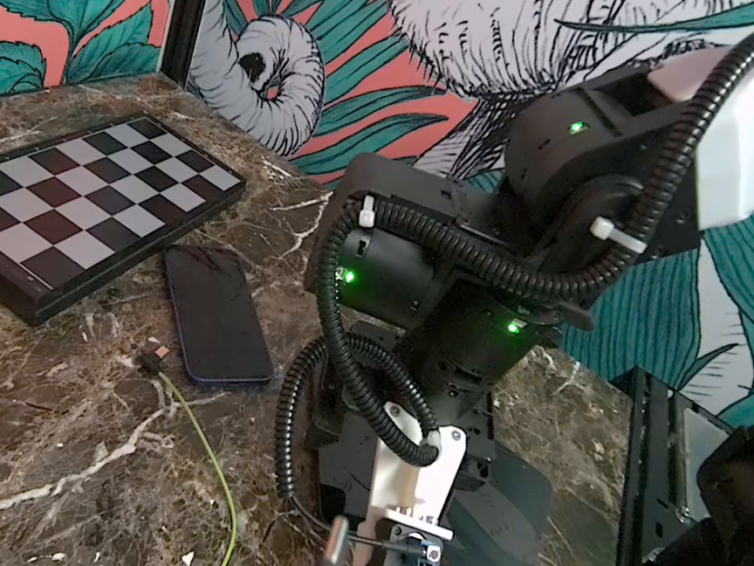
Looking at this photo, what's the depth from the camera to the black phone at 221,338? 47 centimeters
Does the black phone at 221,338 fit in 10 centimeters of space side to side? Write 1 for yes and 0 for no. 1
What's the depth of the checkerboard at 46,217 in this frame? 46 centimeters
